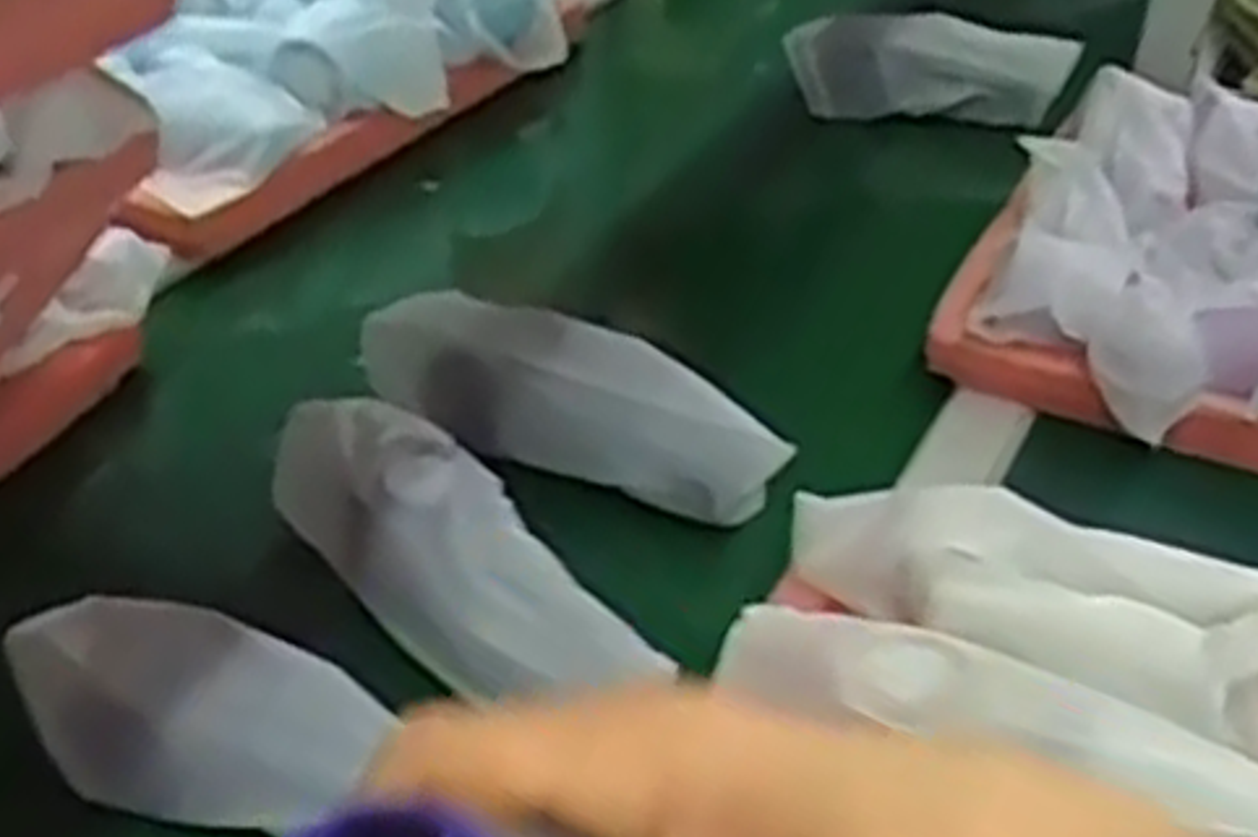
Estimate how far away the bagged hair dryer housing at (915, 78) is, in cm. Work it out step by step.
Endpoints: (783, 50), (1077, 65)
Real span ≈ 19.4 cm
Span in the image = √((1077 − 783)² + (65 − 50)²) = 294 px
Focal length ≈ 1650 px
Depth = focal length × real span / span in the image = 1650 × 19.4 / 294 = 108.9 cm
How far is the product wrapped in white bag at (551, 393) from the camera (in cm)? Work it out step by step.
Endpoints: (362, 324), (791, 460)
Real span ≈ 20.2 cm
Span in the image = √((791 − 362)² + (460 − 324)²) = 450 px
Depth = focal length × real span / span in the image = 1650 × 20.2 / 450 = 74.1 cm
